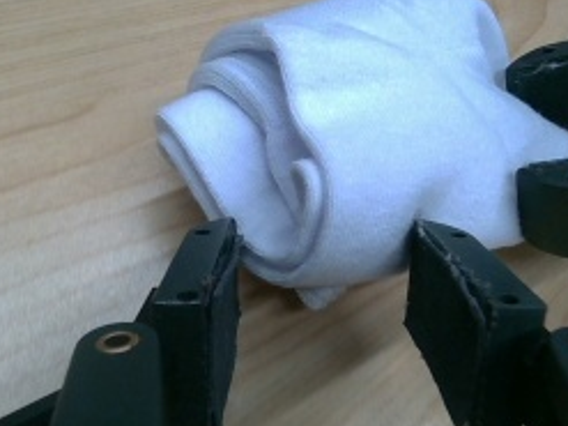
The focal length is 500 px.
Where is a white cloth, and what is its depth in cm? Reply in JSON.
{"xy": [346, 130], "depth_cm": 8.6}
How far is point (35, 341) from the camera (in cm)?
10.0
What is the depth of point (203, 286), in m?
0.071
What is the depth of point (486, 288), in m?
0.070
